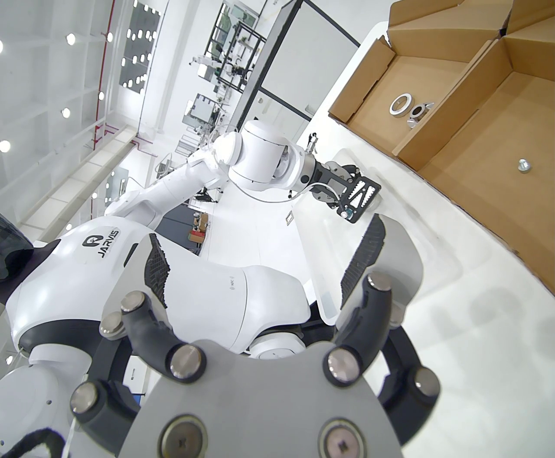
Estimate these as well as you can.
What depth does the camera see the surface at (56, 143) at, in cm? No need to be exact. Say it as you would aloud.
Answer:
Four hundred thirty-three centimetres
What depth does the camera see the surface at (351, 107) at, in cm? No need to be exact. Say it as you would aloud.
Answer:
Fifty-seven centimetres
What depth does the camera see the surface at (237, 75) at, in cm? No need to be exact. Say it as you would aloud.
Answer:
Three hundred forty-nine centimetres
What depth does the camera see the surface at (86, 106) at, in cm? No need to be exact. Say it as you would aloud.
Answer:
Four hundred seventy-eight centimetres
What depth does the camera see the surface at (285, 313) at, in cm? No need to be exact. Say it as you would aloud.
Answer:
Fifty-two centimetres
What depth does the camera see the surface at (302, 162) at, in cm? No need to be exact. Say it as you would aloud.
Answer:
Thirty-four centimetres
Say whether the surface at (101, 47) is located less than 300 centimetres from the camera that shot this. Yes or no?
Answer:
No
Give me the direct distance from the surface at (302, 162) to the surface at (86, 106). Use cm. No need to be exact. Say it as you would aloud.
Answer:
Six hundred seventy-five centimetres
